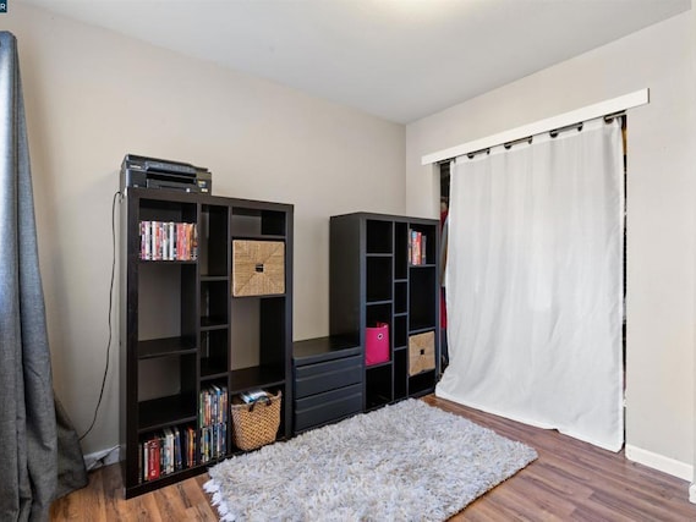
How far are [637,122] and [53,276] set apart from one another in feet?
11.2

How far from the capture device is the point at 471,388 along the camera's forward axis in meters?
3.06

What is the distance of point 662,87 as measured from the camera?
212cm

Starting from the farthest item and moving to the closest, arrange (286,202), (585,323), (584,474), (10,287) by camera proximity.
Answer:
(286,202)
(585,323)
(584,474)
(10,287)

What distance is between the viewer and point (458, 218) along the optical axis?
3234mm

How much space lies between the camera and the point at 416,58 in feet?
8.15

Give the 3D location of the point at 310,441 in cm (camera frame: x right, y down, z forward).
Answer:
(-23, 111, 233)

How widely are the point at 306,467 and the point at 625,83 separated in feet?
9.46

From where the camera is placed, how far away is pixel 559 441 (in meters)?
2.42

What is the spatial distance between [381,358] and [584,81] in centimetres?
235

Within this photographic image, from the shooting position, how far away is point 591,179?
7.95 feet

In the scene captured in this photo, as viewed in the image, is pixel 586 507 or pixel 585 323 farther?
pixel 585 323

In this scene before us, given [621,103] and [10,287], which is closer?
[10,287]

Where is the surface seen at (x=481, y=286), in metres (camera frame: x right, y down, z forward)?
(1.07, 0.21, 3.05)

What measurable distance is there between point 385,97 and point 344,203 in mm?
922

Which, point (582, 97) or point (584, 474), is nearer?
point (584, 474)

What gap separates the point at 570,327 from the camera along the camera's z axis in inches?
99.1

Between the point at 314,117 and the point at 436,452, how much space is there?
8.41 ft

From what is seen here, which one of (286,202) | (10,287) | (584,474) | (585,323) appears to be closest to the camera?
(10,287)

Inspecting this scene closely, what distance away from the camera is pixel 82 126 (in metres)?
2.12

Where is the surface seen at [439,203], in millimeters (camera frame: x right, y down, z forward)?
(848, -531, 3503)

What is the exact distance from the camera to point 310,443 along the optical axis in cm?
232

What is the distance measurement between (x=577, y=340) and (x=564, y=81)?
1.73 m
